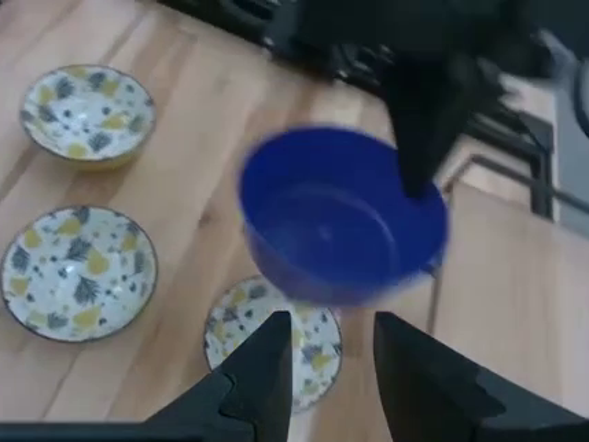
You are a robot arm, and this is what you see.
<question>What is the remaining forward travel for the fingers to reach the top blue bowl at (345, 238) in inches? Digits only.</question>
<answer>6.2</answer>
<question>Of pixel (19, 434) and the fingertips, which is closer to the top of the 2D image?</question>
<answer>The fingertips.</answer>
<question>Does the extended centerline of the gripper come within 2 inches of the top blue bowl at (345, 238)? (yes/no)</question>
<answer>Yes.</answer>
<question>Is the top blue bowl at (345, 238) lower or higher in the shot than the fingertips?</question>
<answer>Higher.</answer>
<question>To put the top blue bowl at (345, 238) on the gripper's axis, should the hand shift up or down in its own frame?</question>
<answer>down</answer>
